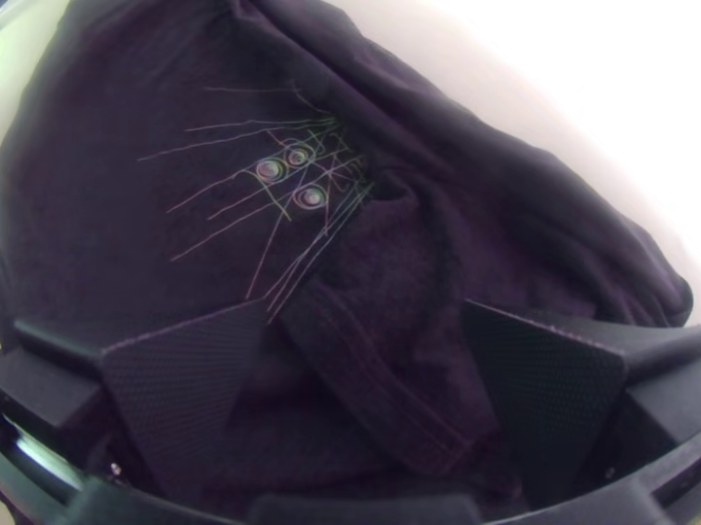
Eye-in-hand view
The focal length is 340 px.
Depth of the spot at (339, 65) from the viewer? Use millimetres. approx. 190 mm
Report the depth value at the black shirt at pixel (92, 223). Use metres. approx. 0.149 m
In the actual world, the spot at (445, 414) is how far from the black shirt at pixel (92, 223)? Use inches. approx. 8.1 in
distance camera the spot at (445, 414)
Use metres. approx. 0.126 m
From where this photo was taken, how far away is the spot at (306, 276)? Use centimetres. approx. 16.1 cm
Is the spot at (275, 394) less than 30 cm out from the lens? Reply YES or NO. YES
